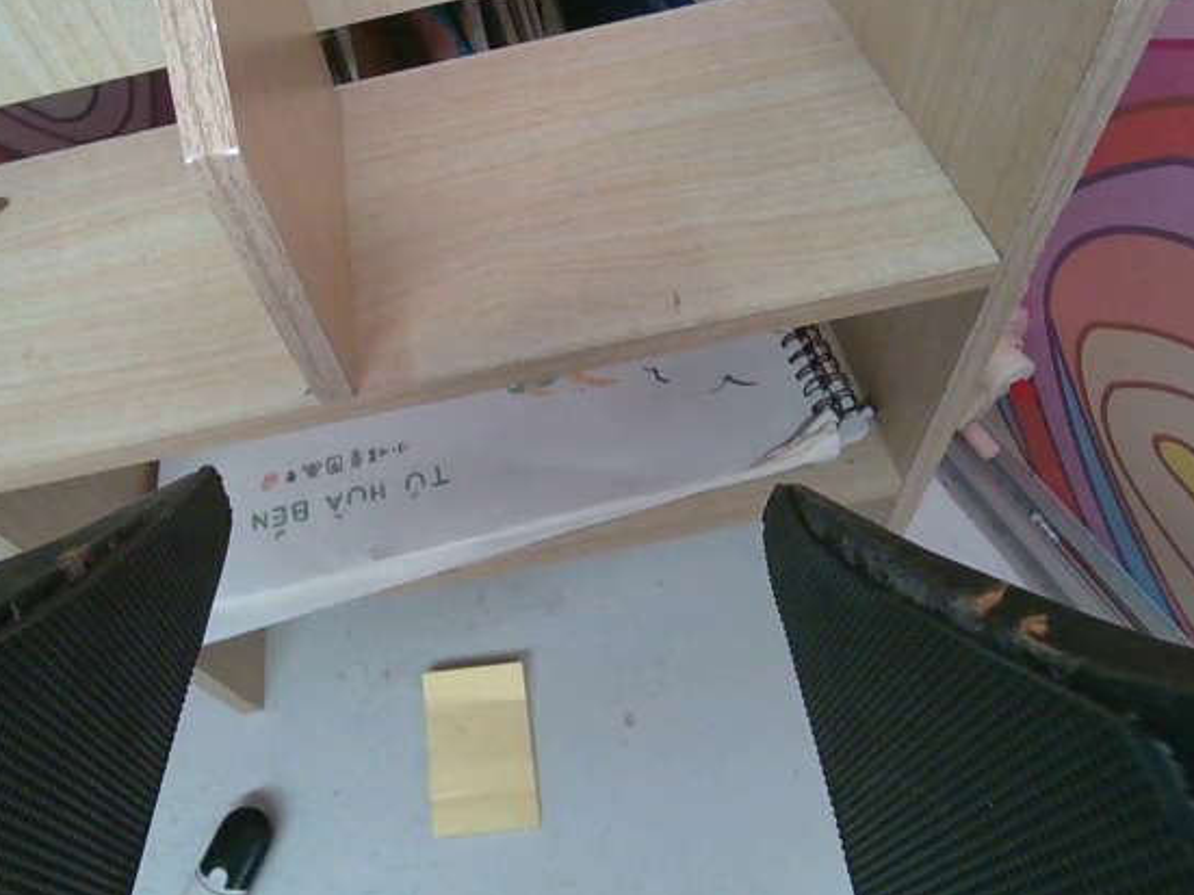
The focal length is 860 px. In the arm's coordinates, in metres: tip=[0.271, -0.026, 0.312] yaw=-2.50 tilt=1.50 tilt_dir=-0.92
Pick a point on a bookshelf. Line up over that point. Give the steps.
Bookshelf: at (850, 148)
Going straight down, the gripper lands at: (612, 820)
Offset right in the image: about 0.099 m
Offset up in the image: about 0.144 m
Image right, in the arm's axes = (cos(yaw), sin(yaw)) = (cos(-2.50), sin(-2.50)) = (-0.801, -0.598)
Image up, in the arm's axes = (-sin(yaw), cos(yaw)) = (0.598, -0.801)
Move = offset right * image right + offset up * image up = 0.099 * (-0.801, -0.598) + 0.144 * (0.598, -0.801) = (0.007, -0.175) m
New position = tip + move = (0.271, -0.026) + (0.007, -0.175) = (0.278, -0.201) m
Length of the move = sqrt(0.007^2 + (-0.175)^2) = 0.175 m
Lined up before moving (within 0.02 m)? 0.175 >= 0.02, so no
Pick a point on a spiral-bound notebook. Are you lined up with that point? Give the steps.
Spiral-bound notebook: at (365, 506)
Going straight down, the gripper lands at: (612, 820)
Offset right in the image: about -0.085 m
Offset up in the image: about 0.096 m
Image right, in the arm's axes = (cos(yaw), sin(yaw)) = (cos(-2.50), sin(-2.50)) = (-0.801, -0.598)
Image up, in the arm's axes = (-sin(yaw), cos(yaw)) = (0.598, -0.801)
Move = offset right * image right + offset up * image up = -0.085 * (-0.801, -0.598) + 0.096 * (0.598, -0.801) = (0.125, -0.026) m
New position = tip + move = (0.271, -0.026) + (0.125, -0.026) = (0.396, -0.052) m
Length of the move = sqrt(0.125^2 + (-0.026)^2) = 0.128 m
Lined up (within 0.02 m)? 0.128 >= 0.02, so no
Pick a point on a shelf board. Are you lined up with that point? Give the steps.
Shelf board: at (703, 172)
Going straight down, the gripper lands at: (612, 820)
Offset right in the image: about 0.054 m
Offset up in the image: about 0.141 m
Image right, in the arm's axes = (cos(yaw), sin(yaw)) = (cos(-2.50), sin(-2.50)) = (-0.801, -0.598)
Image up, in the arm's axes = (-sin(yaw), cos(yaw)) = (0.598, -0.801)
Move = offset right * image right + offset up * image up = 0.054 * (-0.801, -0.598) + 0.141 * (0.598, -0.801) = (0.041, -0.145) m
New position = tip + move = (0.271, -0.026) + (0.041, -0.145) = (0.312, -0.171) m
Length of the move = sqrt(0.041^2 + (-0.145)^2) = 0.151 m
Lined up (within 0.02 m)? 0.151 >= 0.02, so no
